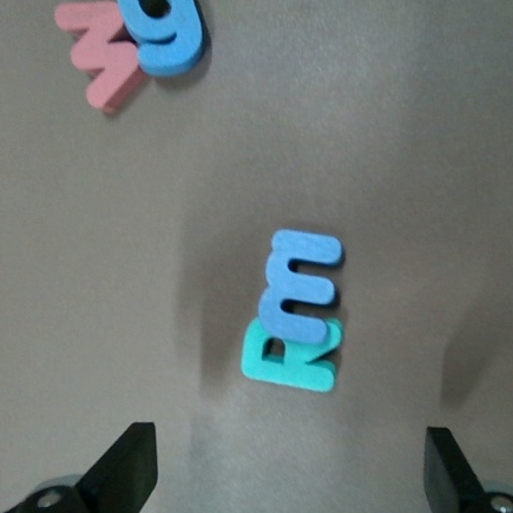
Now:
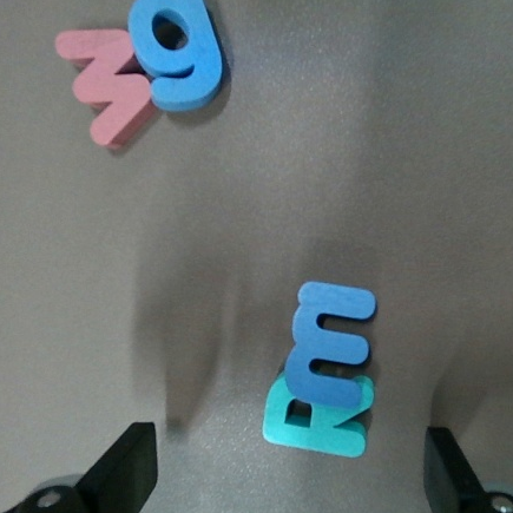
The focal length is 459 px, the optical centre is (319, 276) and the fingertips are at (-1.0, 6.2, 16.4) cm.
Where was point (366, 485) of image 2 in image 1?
[336, 418]
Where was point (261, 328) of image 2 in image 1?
[239, 273]
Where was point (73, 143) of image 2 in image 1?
[72, 107]
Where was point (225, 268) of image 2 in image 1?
[208, 219]
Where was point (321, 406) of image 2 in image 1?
[293, 344]
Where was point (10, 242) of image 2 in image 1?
[19, 198]
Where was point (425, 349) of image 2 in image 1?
[389, 294]
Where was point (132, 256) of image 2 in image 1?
[126, 210]
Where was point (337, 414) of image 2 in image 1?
[308, 352]
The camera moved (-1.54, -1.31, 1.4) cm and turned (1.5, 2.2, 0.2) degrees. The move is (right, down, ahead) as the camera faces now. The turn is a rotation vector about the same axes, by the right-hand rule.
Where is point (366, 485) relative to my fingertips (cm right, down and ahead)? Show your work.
In image 1: (336, 418)
Lens distortion: small
With the camera's turn undone = (336, 418) rotated by (-1.5, -2.2, -0.2) degrees = (319, 431)
Parallax in y = 431 − 485 = -54 px
Pixels from centre = 431 − 276 = 155 px
Depth = (focal length × move down − pixels from centre × move ahead) / parallax = (459 × (-1.31) − 155 × 1.4) / (-54) = (-601.29 − 217) / (-54) = -818.29 / (-54) = 15.2 cm
Right of the camera = (x − centre x) × depth / focal length = (366 − 319) × 15.2 / 459 = 1.6 cm
Down from the camera = (y − centre y) × depth / focal length = (485 − 276) × 15.2 / 459 = 6.9 cm
From the fingertips = (right, down, depth) − fingertips = (1.6, 6.9, 15.2) − (-1.0, 6.2, 16.4) = (2.6, 0.7, -1.2) cm
Between the fingers? maybe
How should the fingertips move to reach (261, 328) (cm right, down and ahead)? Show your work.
In image 1: (239, 273)
Lens distortion: small
With the camera's turn undone = (239, 273) rotated by (-1.5, -2.2, -0.2) degrees = (221, 285)
Parallax in y = 285 − 328 = -43 px
Pixels from centre = 285 − 276 = 9 px
Depth = (focal length × move down − pixels from centre × move ahead) / parallax = (459 × (-1.31) − 9 × 1.4) / (-43) = (-601.29 − 12.6) / (-43) = -613.89 / (-43) = 14.3 cm
Right of the camera = (x − centre x) × depth / focal length = (261 − 319) × 14.3 / 459 = -1.8 cm
Down from the camera = (y − centre y) × depth / focal length = (328 − 276) × 14.3 / 459 = 1.6 cm
From the fingertips = (right, down, depth) − fingertips = (-1.8, 1.6, 14.3) − (-1.0, 6.2, 16.4) = (-0.8, -4.6, -2.1) cm
Between the fingers? no
